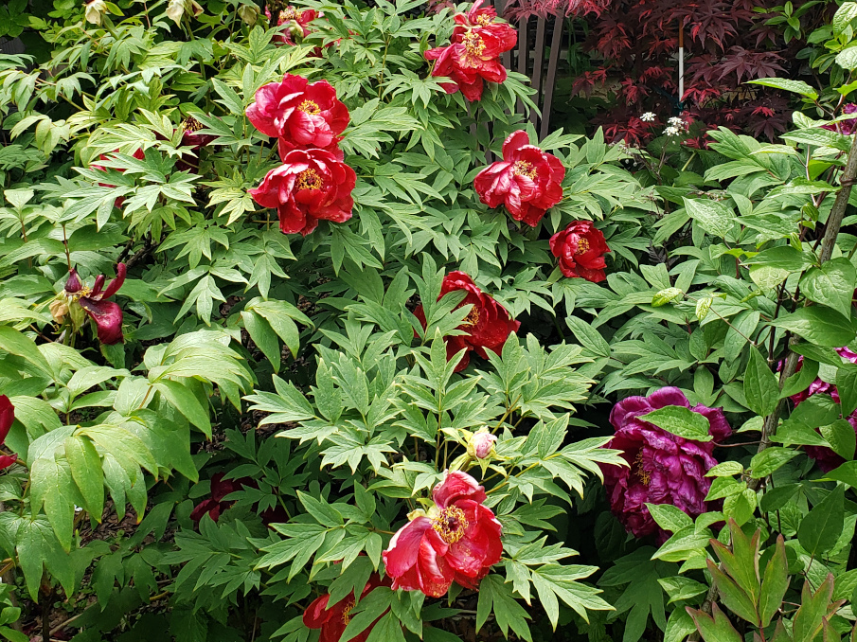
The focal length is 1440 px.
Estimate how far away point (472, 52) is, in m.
2.239
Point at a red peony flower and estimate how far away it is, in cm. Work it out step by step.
Pixel: (446, 541)
Endpoints: (396, 589), (486, 493)
Span in pixels = sqrt((486 - 396)^2 + (589 - 493)^2) = 132 px
Physical span ≈ 15.1 cm
Depth = focal length * physical span / span in pixels = 1440 * 15.1 / 132 = 164.7 cm
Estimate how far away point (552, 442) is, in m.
1.798
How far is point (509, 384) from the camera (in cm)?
187.6
